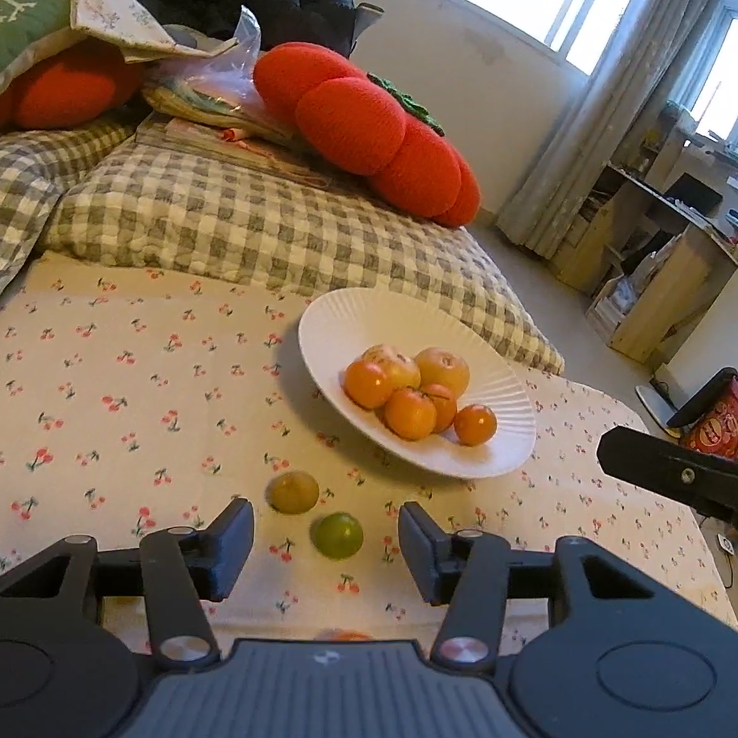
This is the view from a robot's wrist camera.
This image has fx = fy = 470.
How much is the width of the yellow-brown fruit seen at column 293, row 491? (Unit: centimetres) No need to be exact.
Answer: approx. 3cm
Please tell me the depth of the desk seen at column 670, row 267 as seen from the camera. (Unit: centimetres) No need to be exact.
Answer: approx. 153cm
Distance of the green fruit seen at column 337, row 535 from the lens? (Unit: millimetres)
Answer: approx. 267mm
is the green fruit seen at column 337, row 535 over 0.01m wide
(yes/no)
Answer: yes
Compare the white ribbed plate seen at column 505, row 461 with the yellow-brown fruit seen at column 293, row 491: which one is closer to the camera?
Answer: the yellow-brown fruit
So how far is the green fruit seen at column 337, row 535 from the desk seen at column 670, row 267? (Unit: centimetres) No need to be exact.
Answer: approx. 203cm
